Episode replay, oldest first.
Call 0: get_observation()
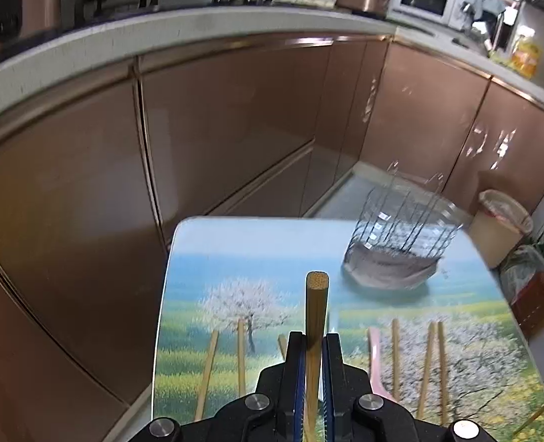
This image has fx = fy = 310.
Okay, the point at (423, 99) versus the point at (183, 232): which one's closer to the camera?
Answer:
the point at (183, 232)
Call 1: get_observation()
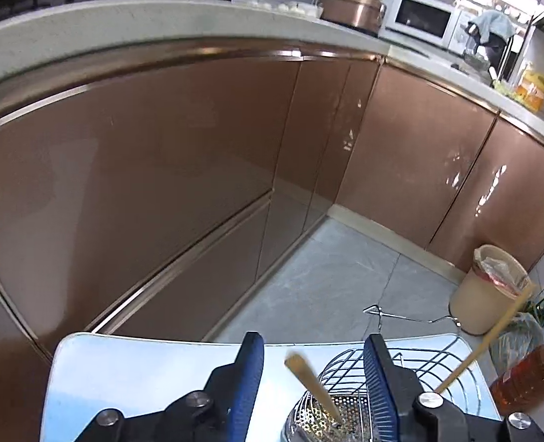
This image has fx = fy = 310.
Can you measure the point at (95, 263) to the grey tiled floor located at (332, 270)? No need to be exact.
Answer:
about 93 cm
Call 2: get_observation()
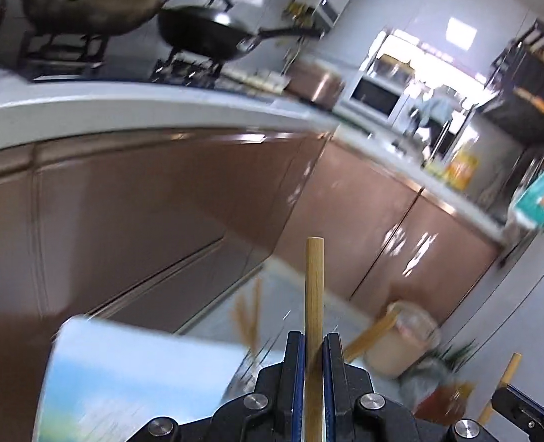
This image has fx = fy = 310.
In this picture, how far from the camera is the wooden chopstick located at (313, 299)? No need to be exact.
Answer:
about 12 cm
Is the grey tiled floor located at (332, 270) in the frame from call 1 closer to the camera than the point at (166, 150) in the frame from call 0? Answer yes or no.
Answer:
no
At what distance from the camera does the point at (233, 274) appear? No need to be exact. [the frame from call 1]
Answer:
about 75 cm
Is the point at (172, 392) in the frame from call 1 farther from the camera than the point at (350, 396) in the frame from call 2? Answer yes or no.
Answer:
yes
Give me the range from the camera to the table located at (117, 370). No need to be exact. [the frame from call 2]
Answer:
about 39 cm
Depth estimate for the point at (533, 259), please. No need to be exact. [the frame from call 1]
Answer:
about 90 cm
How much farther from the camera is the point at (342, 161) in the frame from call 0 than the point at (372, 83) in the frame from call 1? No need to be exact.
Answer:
28 cm
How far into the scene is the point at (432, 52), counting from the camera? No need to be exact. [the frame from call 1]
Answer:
about 123 cm
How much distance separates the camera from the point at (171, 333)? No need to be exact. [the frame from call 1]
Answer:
about 57 cm
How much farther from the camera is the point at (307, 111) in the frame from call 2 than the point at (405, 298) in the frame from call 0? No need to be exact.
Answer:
67 cm
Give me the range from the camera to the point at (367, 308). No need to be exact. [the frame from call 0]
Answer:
about 43 cm
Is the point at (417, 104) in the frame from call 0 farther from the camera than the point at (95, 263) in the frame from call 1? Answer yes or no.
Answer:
yes
